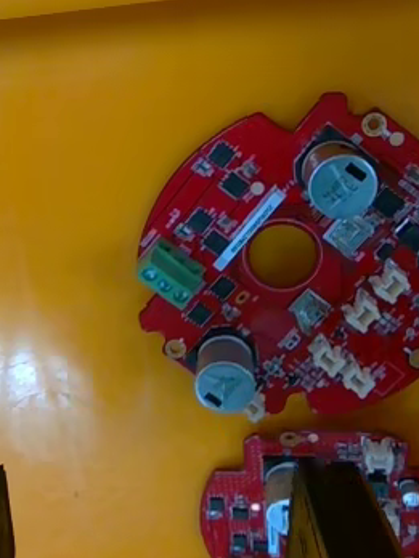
| the larger-looking board near (307, 258) depth (from camera) | 179 millimetres |
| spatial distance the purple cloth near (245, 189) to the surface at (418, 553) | not in this picture |
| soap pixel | not in the image |
